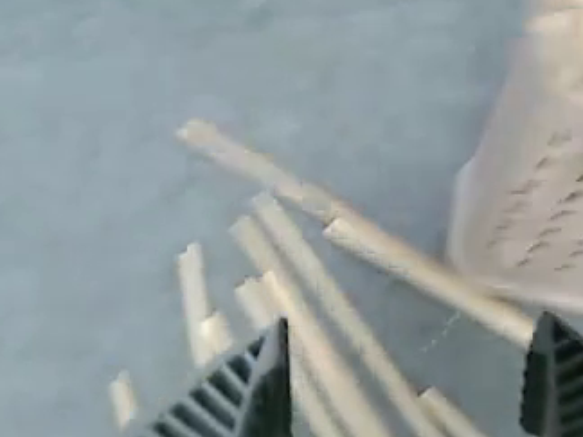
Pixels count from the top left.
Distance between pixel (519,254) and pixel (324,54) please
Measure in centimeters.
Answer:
15.2
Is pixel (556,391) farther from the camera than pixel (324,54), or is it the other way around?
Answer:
pixel (324,54)
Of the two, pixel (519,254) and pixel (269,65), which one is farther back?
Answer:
pixel (269,65)
